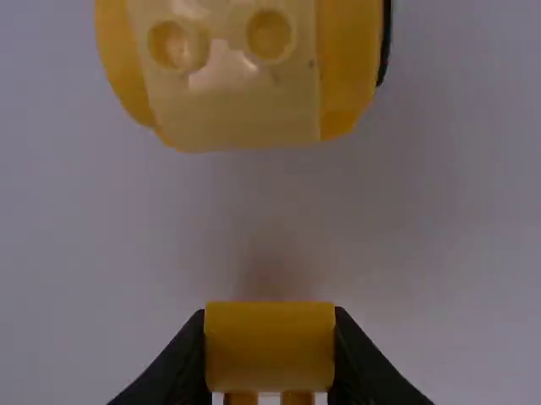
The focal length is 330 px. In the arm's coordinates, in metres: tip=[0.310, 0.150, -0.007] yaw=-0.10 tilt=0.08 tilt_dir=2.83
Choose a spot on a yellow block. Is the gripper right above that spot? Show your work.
Yellow block: pixel (265, 346)
Where the gripper would land: (273, 327)
Error right in the picture ≈ -0.001 m
Error up in the picture ≈ 0.008 m, ignoring height (the point only appears below the landing spot because of the viewpoint)
Picture right, in the arm's axes = (cos(yaw), sin(yaw)) = (cos(-0.10), sin(-0.10)) = (0.995, -0.100)
Picture up, in the arm's axes = (-sin(yaw), cos(yaw)) = (0.100, 0.995)
Move = error right × picture right + error up × picture up = -0.001 × (0.995, -0.100) + 0.008 × (0.100, 0.995) = (0.000, 0.008) m
Target = tip + move = (0.310, 0.150) + (0.000, 0.008) = (0.310, 0.158) m
Distance to move = √(0.000² + 0.008²) = 0.008 m
Lined up (within 0.02 m)? 0.008 < 0.02, so yes
